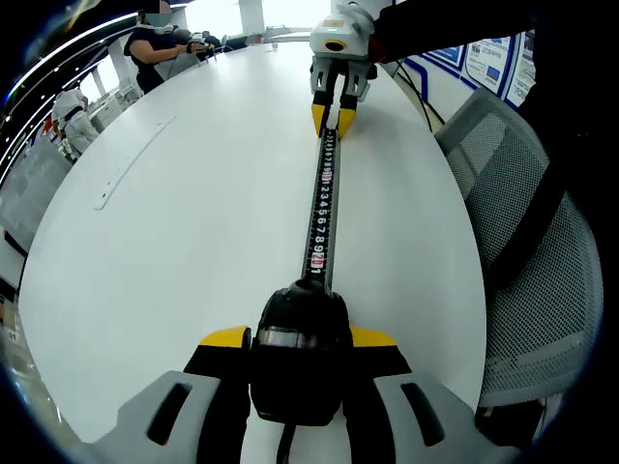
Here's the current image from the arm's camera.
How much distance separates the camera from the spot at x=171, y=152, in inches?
11.7

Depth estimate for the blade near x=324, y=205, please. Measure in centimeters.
21.5

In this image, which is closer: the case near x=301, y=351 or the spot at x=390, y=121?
case near x=301, y=351

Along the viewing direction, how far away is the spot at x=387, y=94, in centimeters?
40.7

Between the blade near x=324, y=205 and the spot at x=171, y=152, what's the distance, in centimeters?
30.3

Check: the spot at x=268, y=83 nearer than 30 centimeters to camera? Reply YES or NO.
NO

